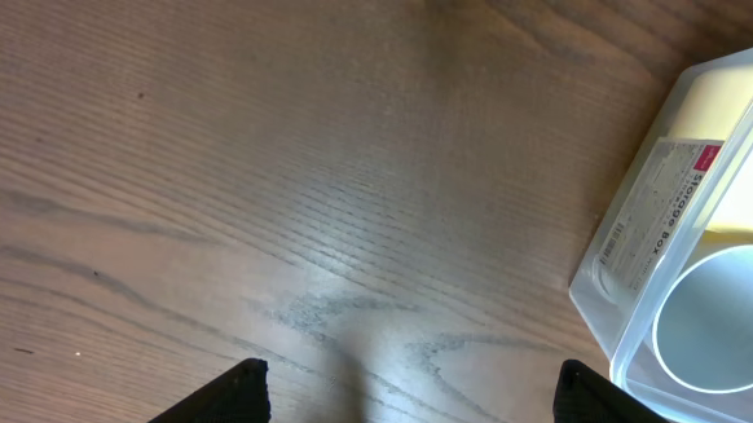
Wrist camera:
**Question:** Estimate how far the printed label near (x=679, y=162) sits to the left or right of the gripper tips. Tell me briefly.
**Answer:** Looks like 13.8 cm to the right.

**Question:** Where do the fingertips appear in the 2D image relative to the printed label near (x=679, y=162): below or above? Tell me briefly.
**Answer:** In the 2D image, the fingertips are below the printed label near (x=679, y=162).

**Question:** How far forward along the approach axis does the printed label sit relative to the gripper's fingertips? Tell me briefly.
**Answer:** Close to 13.2 cm.

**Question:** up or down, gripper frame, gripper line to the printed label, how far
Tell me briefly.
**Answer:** The printed label is 1.3 cm up.

